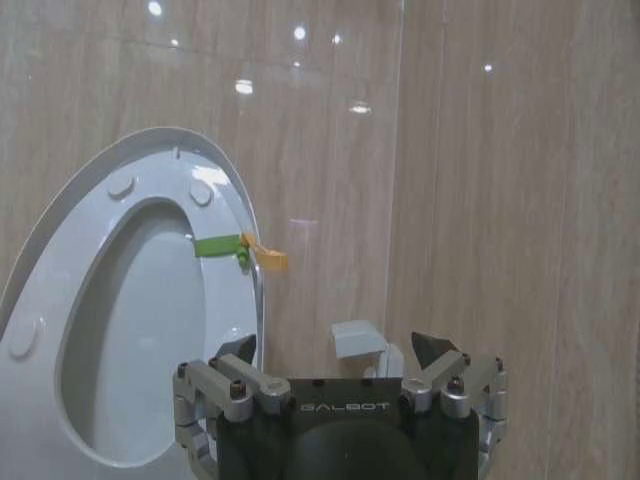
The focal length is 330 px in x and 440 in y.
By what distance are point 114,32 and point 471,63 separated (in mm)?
825

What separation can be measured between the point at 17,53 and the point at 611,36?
1122 mm

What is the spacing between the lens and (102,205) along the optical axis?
1.716 feet

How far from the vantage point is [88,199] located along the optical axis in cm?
53.2

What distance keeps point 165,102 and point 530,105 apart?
779 millimetres

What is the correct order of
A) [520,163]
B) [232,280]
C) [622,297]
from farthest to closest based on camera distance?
[232,280] > [520,163] > [622,297]

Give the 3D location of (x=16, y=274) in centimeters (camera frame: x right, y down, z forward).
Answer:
(-47.7, 3.4, 50.2)

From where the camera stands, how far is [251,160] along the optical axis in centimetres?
81.5

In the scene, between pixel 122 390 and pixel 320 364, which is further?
pixel 320 364

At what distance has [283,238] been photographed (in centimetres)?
80.7

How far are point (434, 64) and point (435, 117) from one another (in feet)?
0.323

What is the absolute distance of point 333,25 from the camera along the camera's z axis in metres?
0.856

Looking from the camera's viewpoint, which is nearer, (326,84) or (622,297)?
(622,297)

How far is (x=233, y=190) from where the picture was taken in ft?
1.825

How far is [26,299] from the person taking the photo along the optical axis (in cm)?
47.5

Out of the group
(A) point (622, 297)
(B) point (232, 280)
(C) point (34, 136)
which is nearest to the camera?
(A) point (622, 297)

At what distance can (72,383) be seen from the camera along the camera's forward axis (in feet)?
1.575

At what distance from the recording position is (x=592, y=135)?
30.1cm

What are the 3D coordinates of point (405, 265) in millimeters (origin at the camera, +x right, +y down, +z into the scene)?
(193, 36, 764)

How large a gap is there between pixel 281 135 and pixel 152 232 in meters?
0.381

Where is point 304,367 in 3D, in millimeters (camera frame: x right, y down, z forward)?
(-46, 222, 788)

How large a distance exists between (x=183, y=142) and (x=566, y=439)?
0.629 m

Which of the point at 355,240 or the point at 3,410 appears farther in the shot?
the point at 355,240
